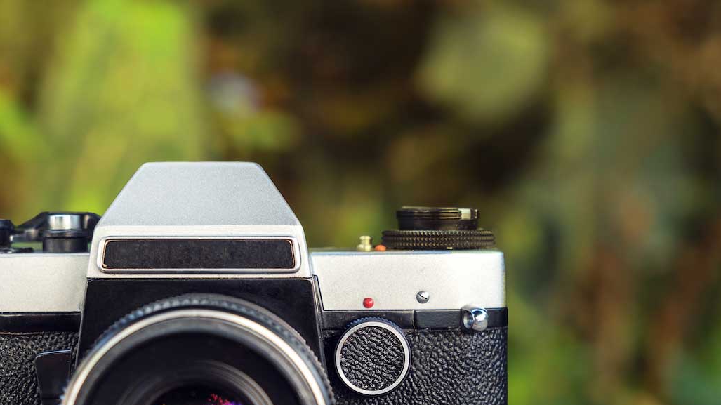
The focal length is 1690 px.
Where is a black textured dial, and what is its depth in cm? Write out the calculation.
Pixel: (438, 229)
Edge pixels: (382, 231), (491, 231)
Size in pixels = 491 - 382 = 109 px
Actual size ≈ 2.7 cm
Depth = focal length × actual size / size in pixels = 1690 × 2.7 / 109 = 41.9 cm
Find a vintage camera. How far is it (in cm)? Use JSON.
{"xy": [206, 386], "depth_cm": 38.0}
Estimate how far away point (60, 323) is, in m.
0.404
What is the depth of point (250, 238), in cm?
38.4
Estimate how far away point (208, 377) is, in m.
0.373
